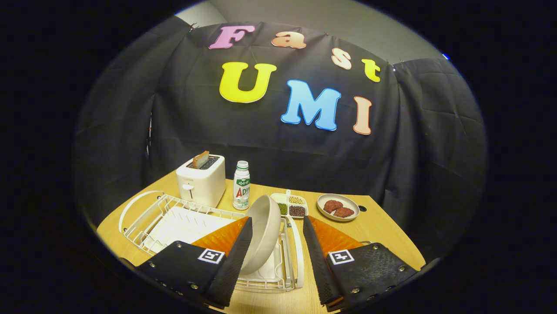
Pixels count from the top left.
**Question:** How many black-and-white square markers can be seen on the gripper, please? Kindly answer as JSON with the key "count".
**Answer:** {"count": 2}

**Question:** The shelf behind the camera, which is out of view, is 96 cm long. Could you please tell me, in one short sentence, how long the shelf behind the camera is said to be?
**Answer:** The shelf is 96 cm long.

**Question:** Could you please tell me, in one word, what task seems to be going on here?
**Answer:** Tidying

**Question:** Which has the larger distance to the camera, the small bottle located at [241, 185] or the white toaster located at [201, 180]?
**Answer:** small bottle

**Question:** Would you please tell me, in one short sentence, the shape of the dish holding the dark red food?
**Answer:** The dish is round.

